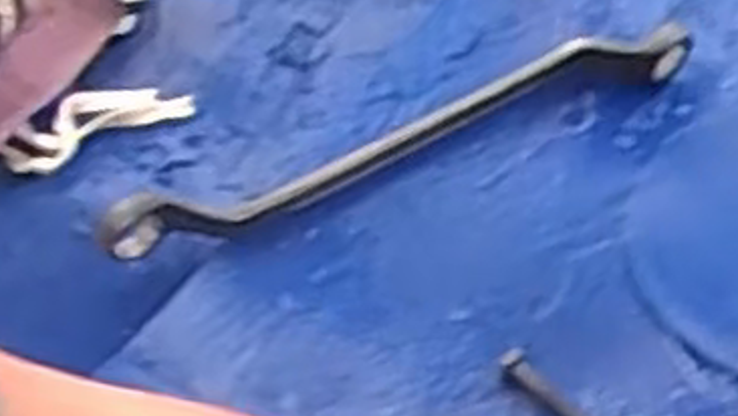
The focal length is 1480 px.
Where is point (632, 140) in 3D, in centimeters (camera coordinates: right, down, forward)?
(14.0, -3.6, 77.9)

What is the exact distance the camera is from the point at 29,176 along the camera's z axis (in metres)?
0.801

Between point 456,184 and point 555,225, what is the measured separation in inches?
2.16

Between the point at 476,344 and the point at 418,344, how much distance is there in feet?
0.093

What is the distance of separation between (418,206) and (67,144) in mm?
199

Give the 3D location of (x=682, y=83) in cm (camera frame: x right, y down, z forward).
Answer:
(17.2, -6.8, 80.1)

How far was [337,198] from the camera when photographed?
2.478 ft

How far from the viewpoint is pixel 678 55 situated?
0.789m

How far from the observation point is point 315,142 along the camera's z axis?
0.797m

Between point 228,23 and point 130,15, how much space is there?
0.056 meters

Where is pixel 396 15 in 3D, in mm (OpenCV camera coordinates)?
(16, -111, 857)

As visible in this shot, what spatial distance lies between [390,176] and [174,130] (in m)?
0.134

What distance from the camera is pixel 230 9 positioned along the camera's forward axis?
873mm

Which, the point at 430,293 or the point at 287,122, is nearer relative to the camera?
the point at 430,293

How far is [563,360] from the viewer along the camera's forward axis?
712 mm

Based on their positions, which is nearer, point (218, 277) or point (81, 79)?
point (218, 277)

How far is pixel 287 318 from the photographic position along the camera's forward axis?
72.8cm

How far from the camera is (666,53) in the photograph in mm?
780

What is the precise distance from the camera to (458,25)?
2.679 ft

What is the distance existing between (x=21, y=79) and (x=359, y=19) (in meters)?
0.190
